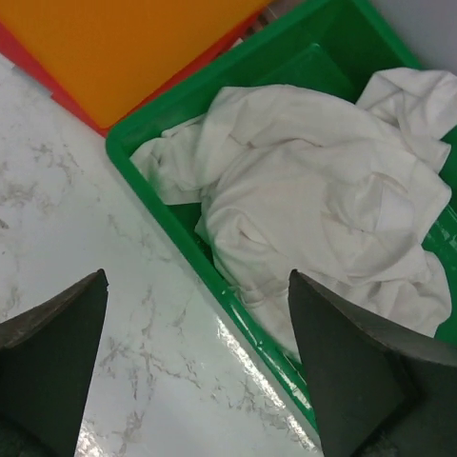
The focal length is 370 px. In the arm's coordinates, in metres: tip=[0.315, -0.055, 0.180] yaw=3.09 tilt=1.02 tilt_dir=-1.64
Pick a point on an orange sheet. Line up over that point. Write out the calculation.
Orange sheet: pixel (110, 51)
Spot straight below the gripper: (190, 285)
Gap right in the picture: about -0.069 m
Gap up in the picture: about 0.200 m
Picture right, in the arm's axes = (cos(yaw), sin(yaw)) = (cos(3.09), sin(3.09)) = (-0.999, 0.052)
Picture up, in the arm's axes = (-sin(yaw), cos(yaw)) = (-0.052, -0.999)
Move = gap right * picture right + gap up * picture up = -0.069 * (-0.999, 0.052) + 0.200 * (-0.052, -0.999) = (0.059, -0.203) m
Target = tip + move = (0.315, -0.055) + (0.059, -0.203) = (0.374, -0.258) m
Distance to move = sqrt(0.059^2 + (-0.203)^2) = 0.211 m
Already lined up (within 0.02 m)? 0.211 >= 0.02, so no
